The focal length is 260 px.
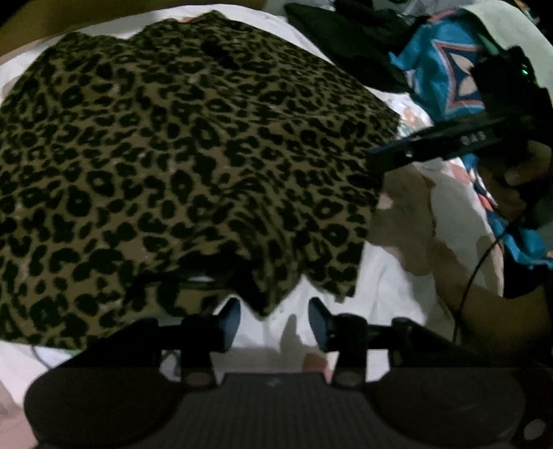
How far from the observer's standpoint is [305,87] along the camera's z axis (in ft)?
1.030

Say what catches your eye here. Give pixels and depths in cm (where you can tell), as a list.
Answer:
- teal patterned garment [446,79]
- white sheet [386,286]
- leopard-print garment [180,148]: 21.1 cm

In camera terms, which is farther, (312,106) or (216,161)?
(312,106)

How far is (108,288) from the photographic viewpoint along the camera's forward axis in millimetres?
155

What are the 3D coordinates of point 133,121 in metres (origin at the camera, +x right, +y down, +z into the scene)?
(-0.137, -0.115, 0.205)

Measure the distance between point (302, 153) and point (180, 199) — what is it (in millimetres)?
136

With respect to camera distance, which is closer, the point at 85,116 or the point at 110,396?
the point at 110,396

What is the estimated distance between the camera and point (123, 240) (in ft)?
0.562

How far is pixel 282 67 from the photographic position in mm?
318

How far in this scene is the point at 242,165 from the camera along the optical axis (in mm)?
225

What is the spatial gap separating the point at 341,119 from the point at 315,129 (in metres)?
0.051

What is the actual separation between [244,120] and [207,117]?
0.127 ft

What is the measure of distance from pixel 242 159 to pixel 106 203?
0.125m

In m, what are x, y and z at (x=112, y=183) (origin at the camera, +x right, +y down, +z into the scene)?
(-0.133, -0.046, 0.179)

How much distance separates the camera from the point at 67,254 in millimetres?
148

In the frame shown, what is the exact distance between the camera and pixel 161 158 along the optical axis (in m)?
0.203

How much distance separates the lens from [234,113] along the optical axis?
248mm

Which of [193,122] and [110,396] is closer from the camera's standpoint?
[110,396]
